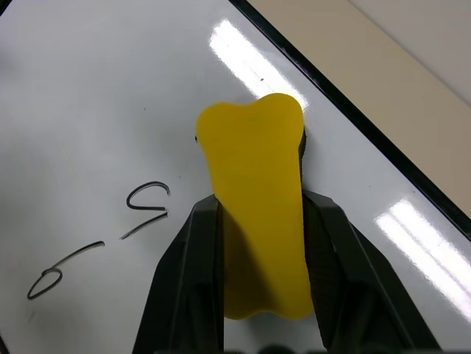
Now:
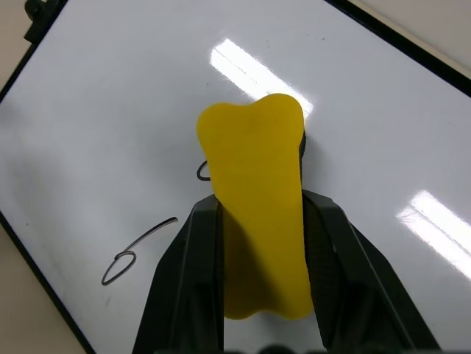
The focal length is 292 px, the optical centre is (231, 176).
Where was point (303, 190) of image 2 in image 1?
on the gripper
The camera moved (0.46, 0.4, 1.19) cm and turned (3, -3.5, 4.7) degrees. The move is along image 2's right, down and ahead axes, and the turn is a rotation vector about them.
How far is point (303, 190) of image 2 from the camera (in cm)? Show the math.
Match in image 1: it moves with the camera, so can't triangulate
Depth by eye ≈ 9.7 cm
